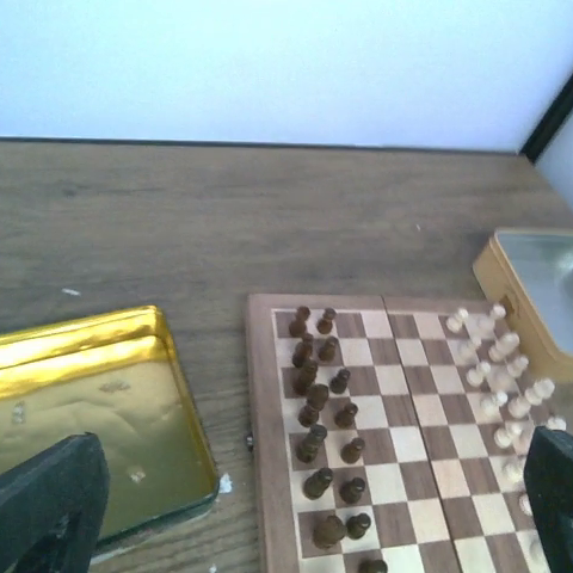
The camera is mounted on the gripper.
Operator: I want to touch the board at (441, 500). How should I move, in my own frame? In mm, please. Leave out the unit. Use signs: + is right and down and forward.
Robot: [+102, +241, +199]
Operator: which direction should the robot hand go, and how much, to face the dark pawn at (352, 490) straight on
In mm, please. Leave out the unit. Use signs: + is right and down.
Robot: [+28, +208]
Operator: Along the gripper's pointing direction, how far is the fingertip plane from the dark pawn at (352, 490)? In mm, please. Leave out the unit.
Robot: 180
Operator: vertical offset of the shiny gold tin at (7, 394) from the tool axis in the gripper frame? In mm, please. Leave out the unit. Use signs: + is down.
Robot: +162
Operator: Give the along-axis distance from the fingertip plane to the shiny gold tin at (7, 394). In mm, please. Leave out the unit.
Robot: 232
